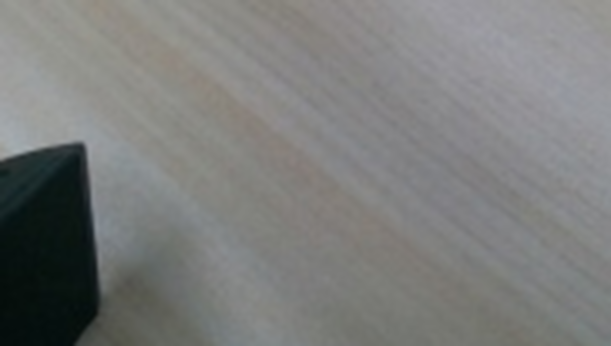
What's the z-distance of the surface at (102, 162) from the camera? 11.0 cm.
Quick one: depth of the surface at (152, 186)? 10.8 cm.
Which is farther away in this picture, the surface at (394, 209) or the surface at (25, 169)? The surface at (394, 209).
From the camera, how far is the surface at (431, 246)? 10.1 cm.
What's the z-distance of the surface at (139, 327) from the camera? 10.1 cm.
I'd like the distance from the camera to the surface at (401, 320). 9.8 cm.
